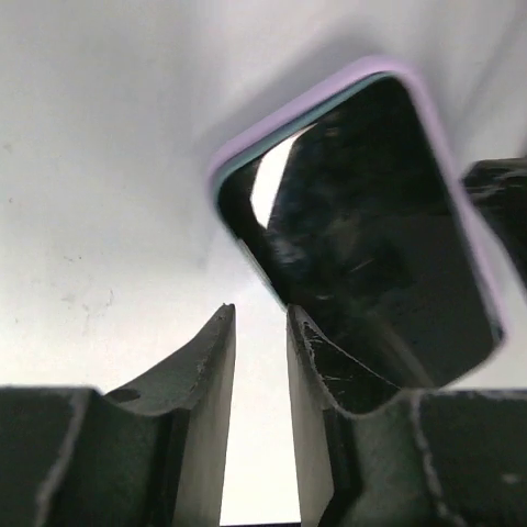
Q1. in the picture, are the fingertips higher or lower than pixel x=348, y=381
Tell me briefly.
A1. In the picture, the fingertips appear higher than pixel x=348, y=381.

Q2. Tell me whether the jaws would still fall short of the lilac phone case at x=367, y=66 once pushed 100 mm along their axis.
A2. Nope.

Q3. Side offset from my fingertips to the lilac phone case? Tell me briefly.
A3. It's 34 mm right.

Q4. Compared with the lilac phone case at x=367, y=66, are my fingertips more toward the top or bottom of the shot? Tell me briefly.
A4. The fingertips are nearer the bottom of the shot than the lilac phone case at x=367, y=66.

